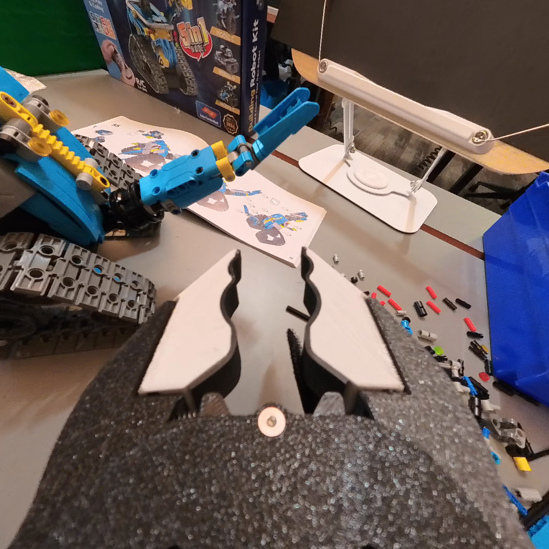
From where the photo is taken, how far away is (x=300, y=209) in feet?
1.066

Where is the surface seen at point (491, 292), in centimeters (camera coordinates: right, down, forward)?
(27.3, 2.2, 28.9)

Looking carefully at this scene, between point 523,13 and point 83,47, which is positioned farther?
point 83,47

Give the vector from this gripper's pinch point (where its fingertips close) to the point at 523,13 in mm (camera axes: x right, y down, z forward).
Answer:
(216, -210, 47)

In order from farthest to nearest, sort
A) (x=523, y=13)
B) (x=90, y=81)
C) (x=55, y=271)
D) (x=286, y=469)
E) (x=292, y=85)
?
(x=292, y=85)
(x=90, y=81)
(x=523, y=13)
(x=55, y=271)
(x=286, y=469)

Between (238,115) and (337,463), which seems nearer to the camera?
(337,463)

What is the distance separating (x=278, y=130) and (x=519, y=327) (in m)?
0.285

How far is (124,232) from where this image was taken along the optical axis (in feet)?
0.793

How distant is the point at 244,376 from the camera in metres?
0.182

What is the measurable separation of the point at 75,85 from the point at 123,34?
0.406 ft

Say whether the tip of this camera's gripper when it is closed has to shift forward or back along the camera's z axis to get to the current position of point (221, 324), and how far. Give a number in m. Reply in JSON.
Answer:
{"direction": "back", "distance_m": 0.071}

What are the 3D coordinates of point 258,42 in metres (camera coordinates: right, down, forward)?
(-0.023, -0.328, 0.326)

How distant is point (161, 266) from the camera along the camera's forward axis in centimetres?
22.7

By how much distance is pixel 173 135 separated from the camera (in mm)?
332

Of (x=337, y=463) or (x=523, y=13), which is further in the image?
(x=523, y=13)

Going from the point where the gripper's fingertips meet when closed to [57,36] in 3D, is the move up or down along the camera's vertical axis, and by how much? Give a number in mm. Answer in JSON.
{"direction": "up", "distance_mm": 394}

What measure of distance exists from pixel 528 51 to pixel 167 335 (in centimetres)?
36.1

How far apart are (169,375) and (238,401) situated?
124 mm

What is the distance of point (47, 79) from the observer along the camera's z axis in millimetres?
402

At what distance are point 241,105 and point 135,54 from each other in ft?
0.722

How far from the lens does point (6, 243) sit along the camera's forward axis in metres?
0.121

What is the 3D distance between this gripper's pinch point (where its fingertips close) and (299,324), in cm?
9.5

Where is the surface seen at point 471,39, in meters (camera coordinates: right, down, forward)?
(0.187, -0.223, 0.219)

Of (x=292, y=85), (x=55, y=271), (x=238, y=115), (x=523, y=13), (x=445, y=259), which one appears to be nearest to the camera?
(x=55, y=271)

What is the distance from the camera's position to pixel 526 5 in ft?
0.647

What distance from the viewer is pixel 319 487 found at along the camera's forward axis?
4.2cm

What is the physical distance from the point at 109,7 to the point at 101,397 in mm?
586
